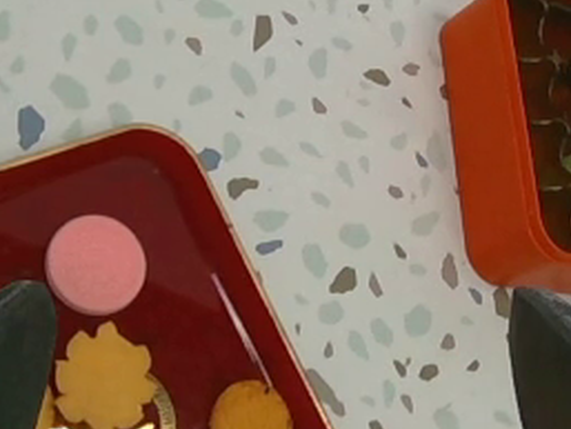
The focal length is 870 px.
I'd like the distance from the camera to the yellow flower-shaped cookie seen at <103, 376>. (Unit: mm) roughly 356 millimeters
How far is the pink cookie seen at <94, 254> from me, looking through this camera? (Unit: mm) roughly 380 millimeters
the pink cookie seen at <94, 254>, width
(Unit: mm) roughly 43 millimeters
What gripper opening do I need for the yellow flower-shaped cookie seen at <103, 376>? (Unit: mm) roughly 38 millimeters
